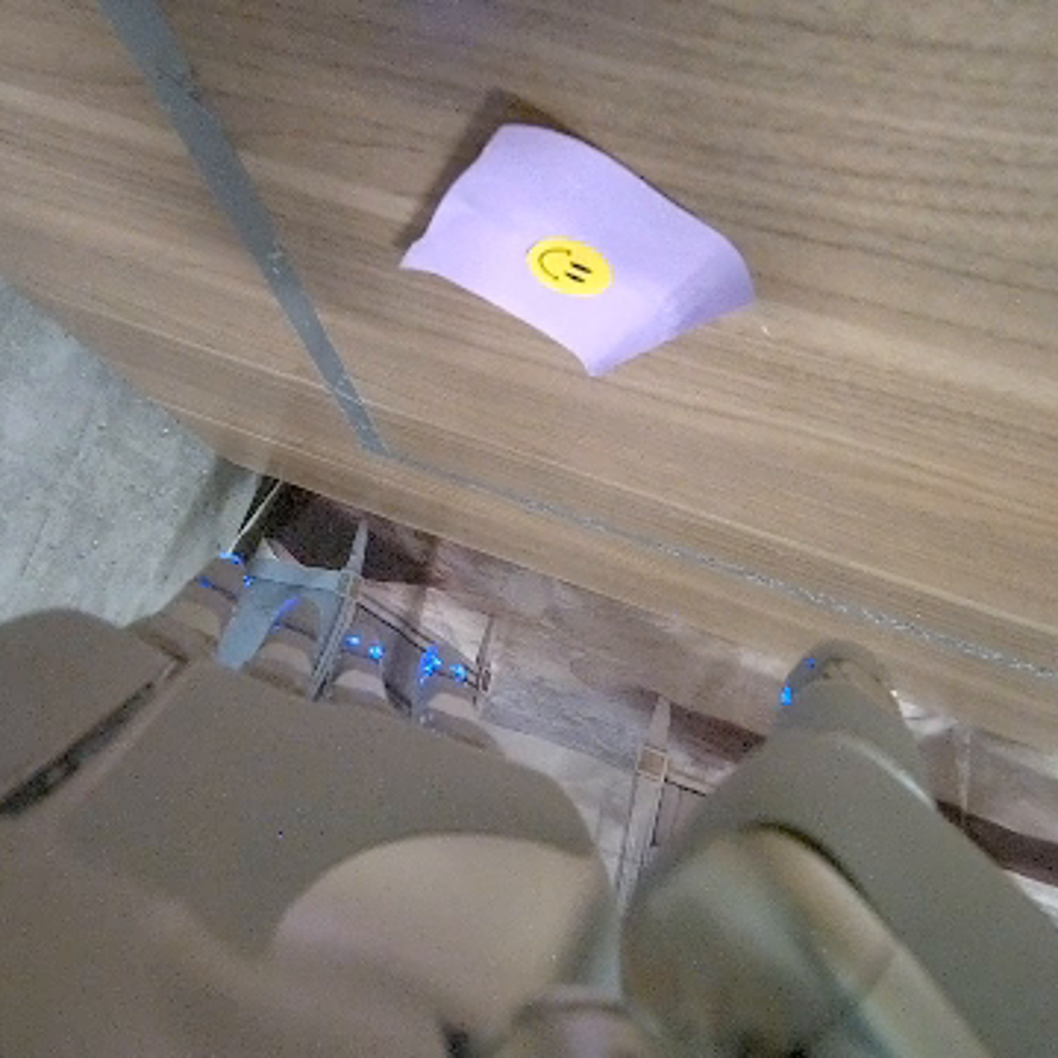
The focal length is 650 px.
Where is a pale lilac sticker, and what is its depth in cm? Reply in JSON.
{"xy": [548, 189], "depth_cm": 15.4}
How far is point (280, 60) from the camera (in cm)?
15.1
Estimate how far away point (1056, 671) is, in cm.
37.2
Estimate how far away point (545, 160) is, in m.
0.146
